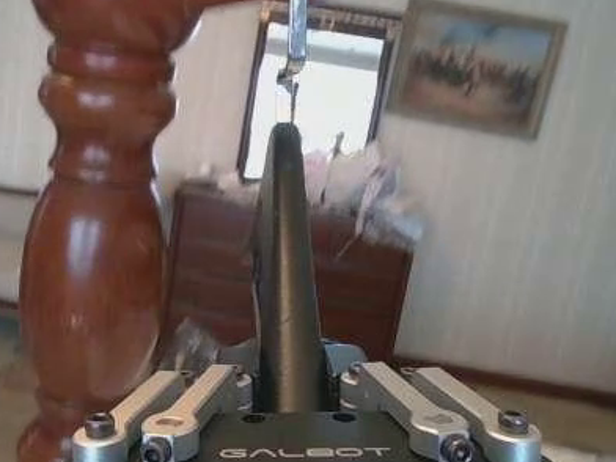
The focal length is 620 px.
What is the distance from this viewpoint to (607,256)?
11.491 ft

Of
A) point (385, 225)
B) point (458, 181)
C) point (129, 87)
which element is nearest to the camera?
point (129, 87)

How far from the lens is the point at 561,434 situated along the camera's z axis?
3152 millimetres

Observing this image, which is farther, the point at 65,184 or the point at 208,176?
the point at 208,176

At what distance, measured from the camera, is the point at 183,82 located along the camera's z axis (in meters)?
3.264

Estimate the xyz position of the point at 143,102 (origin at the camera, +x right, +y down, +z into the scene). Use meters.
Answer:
(-0.086, -0.067, 0.316)

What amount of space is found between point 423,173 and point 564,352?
1288 mm

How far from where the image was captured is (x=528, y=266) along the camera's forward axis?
350.6cm

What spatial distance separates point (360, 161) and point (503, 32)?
106.3cm

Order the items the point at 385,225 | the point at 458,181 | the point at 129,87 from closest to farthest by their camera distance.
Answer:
the point at 129,87, the point at 385,225, the point at 458,181

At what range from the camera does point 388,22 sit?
3221 millimetres

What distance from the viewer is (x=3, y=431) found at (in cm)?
220.1

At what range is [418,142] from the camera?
337.8cm

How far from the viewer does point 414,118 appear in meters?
3.353

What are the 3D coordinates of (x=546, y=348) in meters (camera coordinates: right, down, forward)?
(1.320, 0.651, 3.586)

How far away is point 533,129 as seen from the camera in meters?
3.372

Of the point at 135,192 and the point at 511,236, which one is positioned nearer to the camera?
the point at 135,192

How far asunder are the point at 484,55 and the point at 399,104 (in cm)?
49.8

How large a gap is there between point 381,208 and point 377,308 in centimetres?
48.6

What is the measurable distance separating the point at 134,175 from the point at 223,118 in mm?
3053

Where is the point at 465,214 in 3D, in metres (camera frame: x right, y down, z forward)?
(0.853, -0.091, 3.452)

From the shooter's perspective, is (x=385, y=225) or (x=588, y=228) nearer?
(x=385, y=225)

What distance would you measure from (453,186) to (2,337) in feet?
8.059
